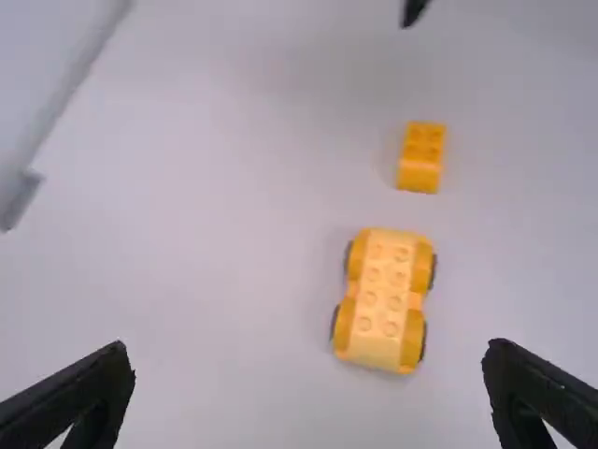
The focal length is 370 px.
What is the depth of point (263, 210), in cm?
31.4
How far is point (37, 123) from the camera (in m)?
0.414
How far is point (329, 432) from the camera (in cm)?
24.0
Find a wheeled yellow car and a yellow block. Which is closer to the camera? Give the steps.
Wheeled yellow car: pixel (378, 322), depth ≈ 22.4 cm
Yellow block: pixel (420, 161), depth ≈ 27.8 cm
Comparison: 22.4 < 27.8
Answer: wheeled yellow car
